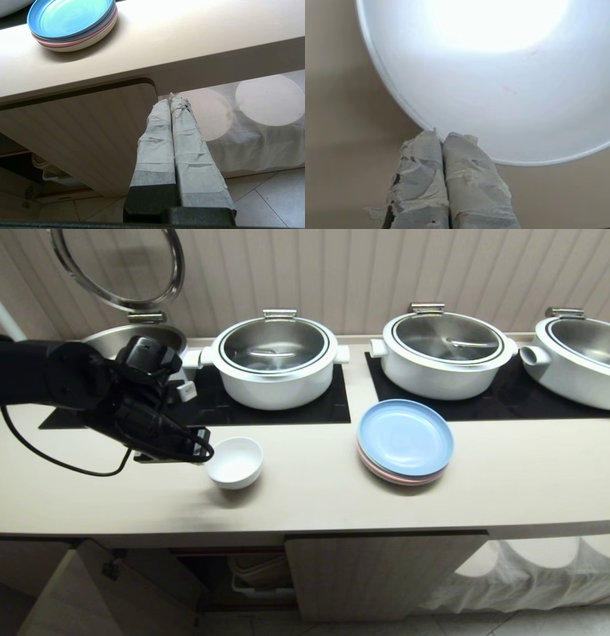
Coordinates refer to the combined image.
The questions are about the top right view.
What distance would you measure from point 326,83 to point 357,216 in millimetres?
63

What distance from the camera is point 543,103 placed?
18.7 centimetres

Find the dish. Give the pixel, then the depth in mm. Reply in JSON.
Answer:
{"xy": [546, 27], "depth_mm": 202}

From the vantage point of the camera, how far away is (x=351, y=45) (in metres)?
0.214

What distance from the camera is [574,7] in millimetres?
202

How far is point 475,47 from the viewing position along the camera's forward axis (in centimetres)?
19.6

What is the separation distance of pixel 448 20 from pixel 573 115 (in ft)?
0.186

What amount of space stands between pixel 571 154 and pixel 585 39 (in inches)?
1.96

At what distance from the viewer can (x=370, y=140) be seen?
8.83 inches

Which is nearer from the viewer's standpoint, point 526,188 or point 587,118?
point 587,118

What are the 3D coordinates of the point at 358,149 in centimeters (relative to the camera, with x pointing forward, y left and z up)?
(22.4, 4.5, -1.6)

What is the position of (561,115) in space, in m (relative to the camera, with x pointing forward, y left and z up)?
(0.184, -0.036, -0.001)

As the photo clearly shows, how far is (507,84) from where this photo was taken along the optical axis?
7.51 inches

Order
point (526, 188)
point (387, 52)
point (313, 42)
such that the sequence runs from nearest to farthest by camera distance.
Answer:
point (387, 52) → point (313, 42) → point (526, 188)

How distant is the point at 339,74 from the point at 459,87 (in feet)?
0.200

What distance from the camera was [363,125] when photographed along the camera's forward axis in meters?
0.222

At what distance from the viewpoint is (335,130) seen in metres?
0.220

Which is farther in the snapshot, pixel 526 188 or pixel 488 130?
pixel 526 188
